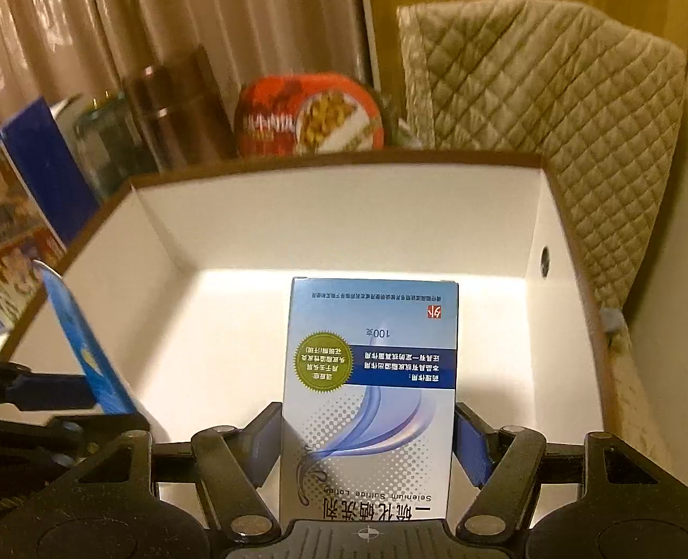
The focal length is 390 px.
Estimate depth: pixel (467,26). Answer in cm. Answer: 38.0 centimeters
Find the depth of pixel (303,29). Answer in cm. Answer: 111.9 centimeters
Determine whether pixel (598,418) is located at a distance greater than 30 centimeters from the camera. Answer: no
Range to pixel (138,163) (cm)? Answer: 48.9 centimeters
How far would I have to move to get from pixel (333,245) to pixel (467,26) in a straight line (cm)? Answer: 30.9 centimeters
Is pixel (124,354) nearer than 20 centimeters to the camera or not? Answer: no
